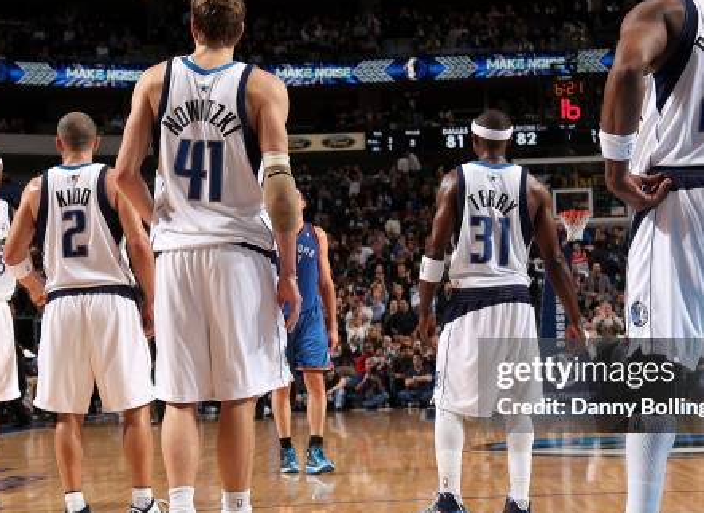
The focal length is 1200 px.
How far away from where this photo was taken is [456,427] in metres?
6.33

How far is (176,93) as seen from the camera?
4.87m

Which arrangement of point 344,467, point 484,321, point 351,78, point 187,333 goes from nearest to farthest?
point 187,333 → point 484,321 → point 344,467 → point 351,78

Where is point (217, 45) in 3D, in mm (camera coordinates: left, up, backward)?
(548, 860, -4919)

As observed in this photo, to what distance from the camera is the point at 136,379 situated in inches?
241

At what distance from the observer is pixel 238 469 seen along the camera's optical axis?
4.83 metres

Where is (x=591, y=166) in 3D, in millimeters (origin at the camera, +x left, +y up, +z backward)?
(-4555, 1710, -22696)

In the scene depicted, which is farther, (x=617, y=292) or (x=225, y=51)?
(x=617, y=292)

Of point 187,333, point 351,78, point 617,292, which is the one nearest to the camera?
point 187,333

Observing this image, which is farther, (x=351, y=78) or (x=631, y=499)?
(x=351, y=78)

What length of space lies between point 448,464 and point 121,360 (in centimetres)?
178

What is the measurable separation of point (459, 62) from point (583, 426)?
19483 mm

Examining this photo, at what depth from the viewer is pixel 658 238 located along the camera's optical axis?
410 cm

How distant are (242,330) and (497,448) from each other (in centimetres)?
719

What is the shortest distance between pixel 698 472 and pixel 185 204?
5.32 metres

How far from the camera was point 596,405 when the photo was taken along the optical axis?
12.1 m

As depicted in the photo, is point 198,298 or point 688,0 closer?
point 688,0

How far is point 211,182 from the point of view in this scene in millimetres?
4852

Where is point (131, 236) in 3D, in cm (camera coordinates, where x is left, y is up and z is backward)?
(111, 10, -610)

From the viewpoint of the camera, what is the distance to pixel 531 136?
2352 centimetres

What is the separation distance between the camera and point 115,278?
20.4ft

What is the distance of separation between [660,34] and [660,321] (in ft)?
3.14

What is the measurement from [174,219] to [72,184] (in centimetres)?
158
